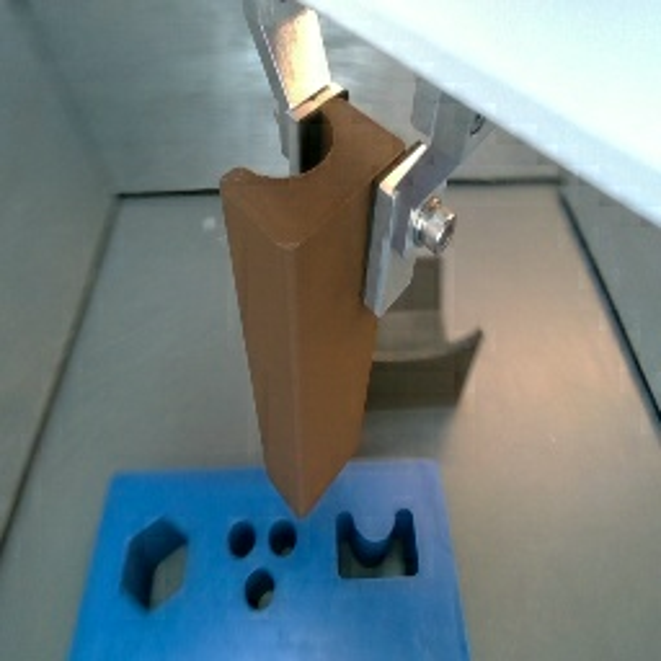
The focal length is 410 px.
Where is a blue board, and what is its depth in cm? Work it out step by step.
Location: (373, 597)
Edge pixels: (94, 560), (453, 560)
Span in pixels = 453 - 94 = 359 px
True span ≈ 22.6 cm
Distance from the camera = focal length * true span / span in pixels = 410 * 22.6 / 359 = 25.8 cm
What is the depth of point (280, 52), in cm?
12.4
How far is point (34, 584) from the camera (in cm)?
29.4
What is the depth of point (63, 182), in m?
0.43
